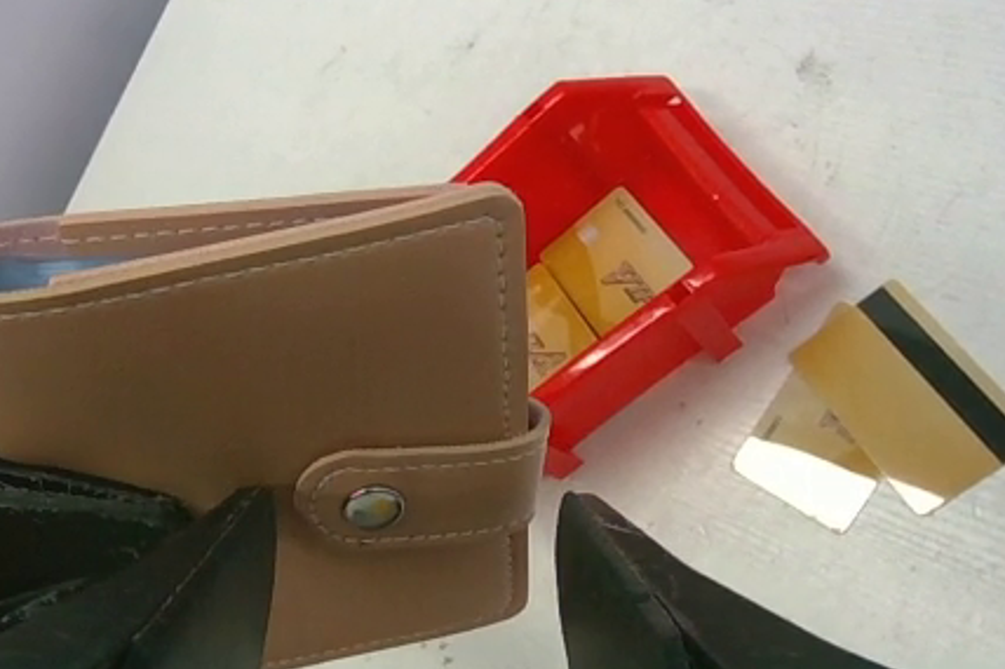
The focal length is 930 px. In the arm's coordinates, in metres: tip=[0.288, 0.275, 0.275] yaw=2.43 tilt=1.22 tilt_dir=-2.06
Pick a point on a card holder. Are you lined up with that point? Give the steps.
Card holder: pixel (320, 350)
Where the gripper would land if it went straight down: (413, 509)
Error right in the picture ≈ 0.006 m (measured parallel to the ground, though from here the point appears left of the landing spot)
Error up in the picture ≈ 0.016 m
Picture right, in the arm's axes = (cos(yaw), sin(yaw)) = (cos(2.43), sin(2.43)) = (-0.757, 0.653)
Picture up, in the arm's axes = (-sin(yaw), cos(yaw)) = (-0.653, -0.757)
Move = error right · picture right + error up · picture up = 0.006 · (-0.757, 0.653) + 0.016 · (-0.653, -0.757) = (-0.015, -0.008) m
New position = tip + move = (0.288, 0.275) + (-0.015, -0.008) = (0.273, 0.267) m
Distance to move = √((-0.015)² + (-0.008)²) = 0.017 m
Lined up (within 0.02 m)? 0.017 < 0.02, so yes
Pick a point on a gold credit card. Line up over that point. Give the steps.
Gold credit card: pixel (935, 421)
Where the gripper would land if it went straight down: (413, 509)
Error right in the picture ≈ 0.070 m
Error up in the picture ≈ 0.070 m
Picture right, in the arm's axes = (cos(yaw), sin(yaw)) = (cos(2.43), sin(2.43)) = (-0.757, 0.653)
Picture up, in the arm's axes = (-sin(yaw), cos(yaw)) = (-0.653, -0.757)
Move = error right · picture right + error up · picture up = 0.070 · (-0.757, 0.653) + 0.070 · (-0.653, -0.757) = (-0.099, -0.007) m
New position = tip + move = (0.288, 0.275) + (-0.099, -0.007) = (0.189, 0.268) m
Distance to move = √((-0.099)² + (-0.007)²) = 0.099 m
Lined up to begin with (within 0.02 m)? 0.099 ≥ 0.02, so no
